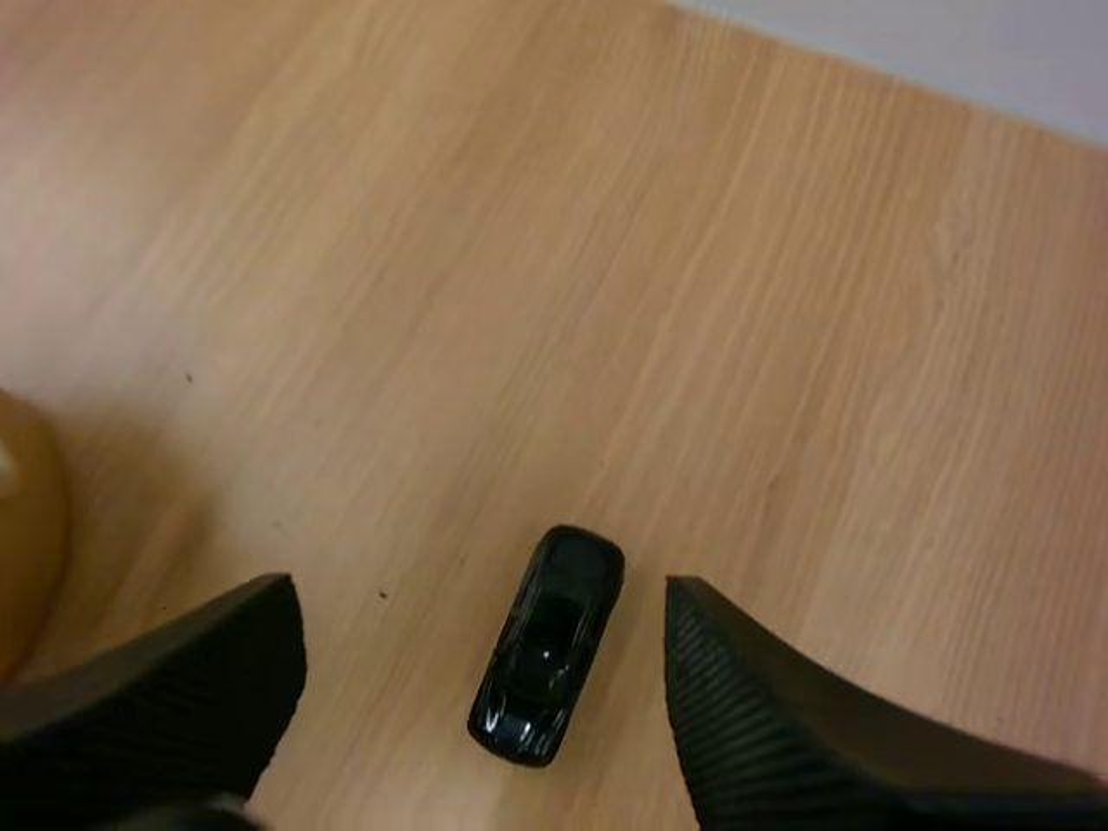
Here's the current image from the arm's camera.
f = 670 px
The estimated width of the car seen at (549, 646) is 0.027 meters.
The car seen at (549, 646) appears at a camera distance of 0.187 meters.
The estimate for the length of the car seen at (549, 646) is 0.066 meters.
